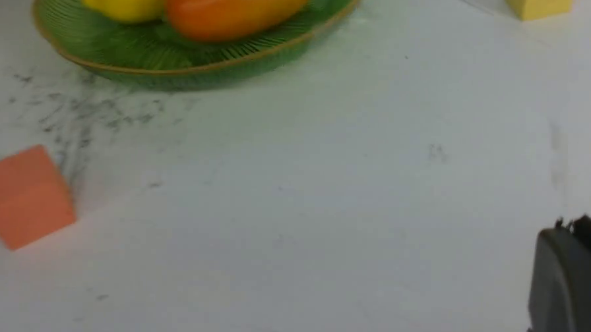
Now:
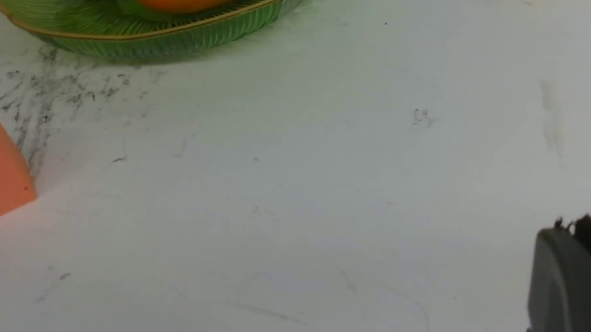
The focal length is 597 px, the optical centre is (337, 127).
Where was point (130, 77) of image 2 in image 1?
[164, 103]
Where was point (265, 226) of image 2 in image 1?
[288, 259]
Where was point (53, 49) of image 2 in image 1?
[93, 74]
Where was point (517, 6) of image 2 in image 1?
[534, 46]
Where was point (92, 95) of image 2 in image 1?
[128, 120]
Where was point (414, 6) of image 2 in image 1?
[435, 42]
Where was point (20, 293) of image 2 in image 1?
[63, 313]
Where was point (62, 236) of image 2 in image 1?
[102, 260]
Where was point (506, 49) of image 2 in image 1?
[522, 91]
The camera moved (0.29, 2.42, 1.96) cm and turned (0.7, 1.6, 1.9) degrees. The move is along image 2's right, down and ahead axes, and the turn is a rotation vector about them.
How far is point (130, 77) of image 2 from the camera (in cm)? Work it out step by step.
In image 1: (164, 103)
Lens distortion: small
Without the rotation = (164, 103) rotated by (-0.7, -1.6, -1.9) degrees = (145, 116)
Parallax in y = 116 - 77 = 39 px
Pixels from centre = 116 - 127 = -11 px
Depth = (focal length * move down - pixels from centre * move ahead) / parallax = (597 * 2.42 - (-11) * 1.96) / 39 = (1444.74 - (-21.56)) / 39 = 1466.3 / 39 = 37.6 cm
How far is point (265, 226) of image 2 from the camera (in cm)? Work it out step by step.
In image 1: (288, 259)
Lens distortion: small
Without the rotation = (288, 259) rotated by (-0.7, -1.6, -1.9) degrees = (276, 269)
Parallax in y = 269 - 226 = 43 px
Pixels from centre = 269 - 127 = 142 px
Depth = (focal length * move down - pixels from centre * move ahead) / parallax = (597 * 2.42 - 142 * 1.96) / 43 = (1444.74 - 278.32) / 43 = 1166.42 / 43 = 27.1 cm
